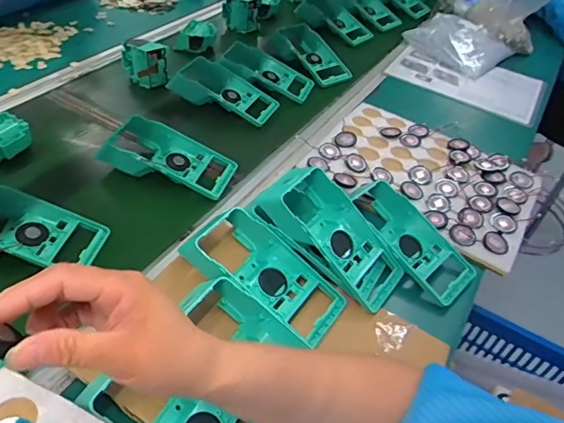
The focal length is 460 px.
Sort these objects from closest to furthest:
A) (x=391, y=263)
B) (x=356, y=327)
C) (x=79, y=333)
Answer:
(x=79, y=333)
(x=356, y=327)
(x=391, y=263)

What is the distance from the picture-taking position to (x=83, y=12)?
43.78 inches

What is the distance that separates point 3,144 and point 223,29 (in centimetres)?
63.0

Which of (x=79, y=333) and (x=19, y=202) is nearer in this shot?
(x=79, y=333)

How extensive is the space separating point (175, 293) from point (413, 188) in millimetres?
380

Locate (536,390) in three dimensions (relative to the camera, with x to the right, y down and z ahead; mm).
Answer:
(569, 400, 1033)

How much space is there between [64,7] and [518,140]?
1.10 metres

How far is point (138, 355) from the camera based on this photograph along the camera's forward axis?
0.26 metres

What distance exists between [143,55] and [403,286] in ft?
1.98

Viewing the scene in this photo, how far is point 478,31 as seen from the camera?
3.560 ft

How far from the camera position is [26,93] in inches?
31.87

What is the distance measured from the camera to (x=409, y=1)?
1312mm

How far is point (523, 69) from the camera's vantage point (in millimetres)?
1129

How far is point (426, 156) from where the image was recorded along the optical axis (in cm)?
76.8

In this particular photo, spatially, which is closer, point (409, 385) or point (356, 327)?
point (409, 385)

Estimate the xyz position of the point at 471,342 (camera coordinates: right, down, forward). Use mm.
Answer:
(433, 299, 1053)

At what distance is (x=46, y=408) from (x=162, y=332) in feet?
0.51

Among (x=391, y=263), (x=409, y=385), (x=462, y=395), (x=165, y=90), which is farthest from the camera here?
(x=165, y=90)

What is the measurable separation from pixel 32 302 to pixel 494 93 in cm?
100.7

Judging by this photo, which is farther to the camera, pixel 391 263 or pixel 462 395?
pixel 391 263

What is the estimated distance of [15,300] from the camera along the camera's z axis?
0.25 metres

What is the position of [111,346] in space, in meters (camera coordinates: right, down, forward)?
(-0.093, 0.074, 0.253)

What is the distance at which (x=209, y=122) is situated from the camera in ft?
2.69
